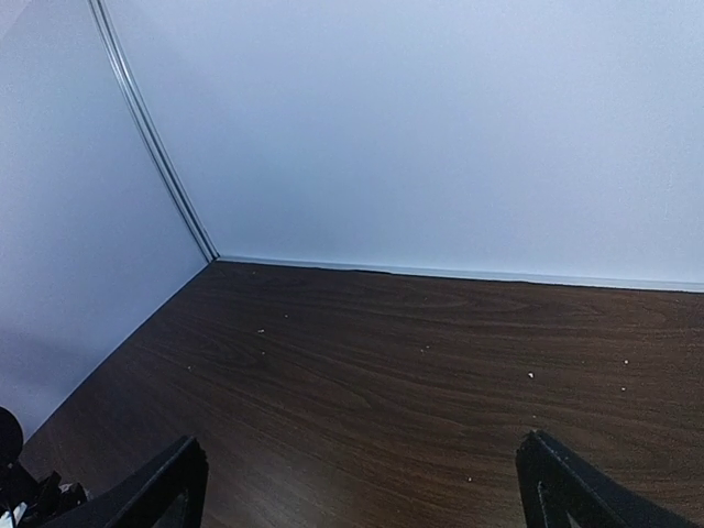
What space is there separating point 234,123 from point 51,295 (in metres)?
0.53

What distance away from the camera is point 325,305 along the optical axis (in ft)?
1.95

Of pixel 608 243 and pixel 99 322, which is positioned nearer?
pixel 608 243

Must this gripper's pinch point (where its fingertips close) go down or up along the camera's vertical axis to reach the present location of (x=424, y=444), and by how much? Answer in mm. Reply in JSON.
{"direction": "down", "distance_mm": 129}

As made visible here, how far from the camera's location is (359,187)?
57.9 centimetres

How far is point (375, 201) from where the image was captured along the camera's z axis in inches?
22.82

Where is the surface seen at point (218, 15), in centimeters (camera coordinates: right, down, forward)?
(-23.4, -41.3, 50.4)

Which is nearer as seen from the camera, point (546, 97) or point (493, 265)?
point (546, 97)

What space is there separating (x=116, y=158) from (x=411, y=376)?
0.78 meters

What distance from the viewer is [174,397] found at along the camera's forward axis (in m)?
0.51

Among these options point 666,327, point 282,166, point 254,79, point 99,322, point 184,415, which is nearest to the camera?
point 666,327

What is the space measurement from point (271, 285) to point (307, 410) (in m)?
0.33

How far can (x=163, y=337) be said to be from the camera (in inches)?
26.11

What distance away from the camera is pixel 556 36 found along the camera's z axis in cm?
31.5

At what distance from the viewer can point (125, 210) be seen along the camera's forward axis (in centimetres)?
75.0

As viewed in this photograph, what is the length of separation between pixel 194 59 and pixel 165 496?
725mm

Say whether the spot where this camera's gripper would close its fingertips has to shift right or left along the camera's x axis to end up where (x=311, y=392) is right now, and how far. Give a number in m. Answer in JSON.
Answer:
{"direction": "left", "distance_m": 0.059}

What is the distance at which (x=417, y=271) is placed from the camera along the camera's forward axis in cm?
59.9

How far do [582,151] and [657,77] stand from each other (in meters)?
0.13

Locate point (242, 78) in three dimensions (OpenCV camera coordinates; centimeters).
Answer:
(-19.5, -31.1, 56.2)

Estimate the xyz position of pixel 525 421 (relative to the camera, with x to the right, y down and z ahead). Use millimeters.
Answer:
(166, 159, 322)

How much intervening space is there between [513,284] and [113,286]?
81.3 centimetres

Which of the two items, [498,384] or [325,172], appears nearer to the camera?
[498,384]

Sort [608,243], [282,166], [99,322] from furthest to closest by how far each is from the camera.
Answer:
[99,322], [282,166], [608,243]

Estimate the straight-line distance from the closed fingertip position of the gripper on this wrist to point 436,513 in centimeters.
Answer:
25.9

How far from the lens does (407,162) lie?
0.51m

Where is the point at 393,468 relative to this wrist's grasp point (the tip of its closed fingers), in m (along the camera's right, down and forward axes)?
(0.033, 0.148, 0.236)
